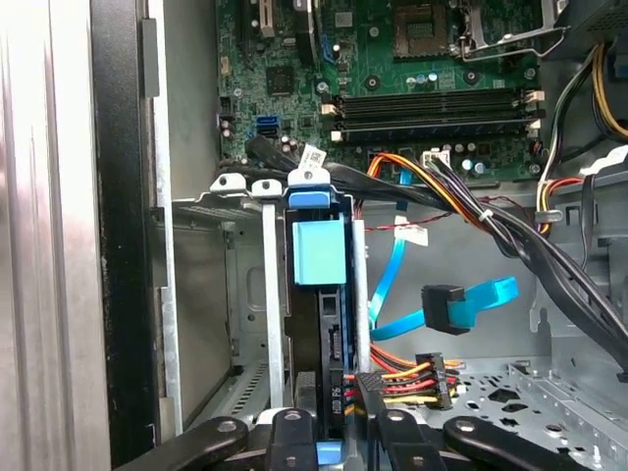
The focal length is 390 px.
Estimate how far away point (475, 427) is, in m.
0.108
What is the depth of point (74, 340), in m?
0.334
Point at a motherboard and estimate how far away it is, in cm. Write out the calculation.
Position in the image: (356, 78)
Opposite edges: (220, 92), (542, 92)
Size in the image = 542 − 220 = 322 px
True size ≈ 23.8 cm
Distance = focal length × true size / size in the image = 390 × 23.8 / 322 = 28.8 cm
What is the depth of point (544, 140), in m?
0.295
